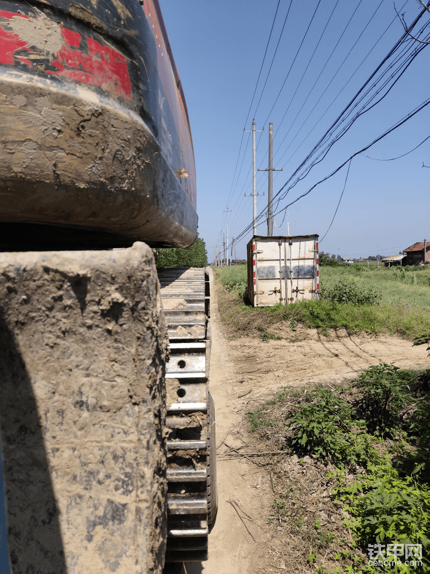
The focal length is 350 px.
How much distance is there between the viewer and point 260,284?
1156 centimetres

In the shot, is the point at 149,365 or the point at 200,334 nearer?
the point at 149,365

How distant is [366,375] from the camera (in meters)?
5.16

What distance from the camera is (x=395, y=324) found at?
31.2ft

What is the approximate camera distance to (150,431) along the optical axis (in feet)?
3.97

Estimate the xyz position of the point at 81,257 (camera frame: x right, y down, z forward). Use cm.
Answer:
(-44, -10, 116)

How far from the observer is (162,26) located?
2.69m

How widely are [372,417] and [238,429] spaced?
191 centimetres

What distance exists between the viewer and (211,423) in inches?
109

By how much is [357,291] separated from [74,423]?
12.1 metres

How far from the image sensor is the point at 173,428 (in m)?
2.31

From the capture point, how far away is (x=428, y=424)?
12.8 feet

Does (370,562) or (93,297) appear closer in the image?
(93,297)

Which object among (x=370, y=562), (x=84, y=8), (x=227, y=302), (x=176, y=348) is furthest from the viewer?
(x=227, y=302)

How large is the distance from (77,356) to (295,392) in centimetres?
528

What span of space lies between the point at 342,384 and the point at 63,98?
6067mm

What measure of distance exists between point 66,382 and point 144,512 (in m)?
0.52

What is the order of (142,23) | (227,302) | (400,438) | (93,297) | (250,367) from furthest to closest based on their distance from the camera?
(227,302) > (250,367) > (400,438) > (142,23) > (93,297)

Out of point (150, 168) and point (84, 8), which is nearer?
point (84, 8)

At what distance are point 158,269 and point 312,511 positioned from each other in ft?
11.3

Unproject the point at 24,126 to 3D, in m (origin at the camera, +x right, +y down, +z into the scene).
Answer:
(-0.76, -0.63, 1.40)

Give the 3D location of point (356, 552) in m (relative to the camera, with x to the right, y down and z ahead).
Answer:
(1.24, 2.34, 3.11)

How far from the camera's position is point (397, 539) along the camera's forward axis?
9.35 ft
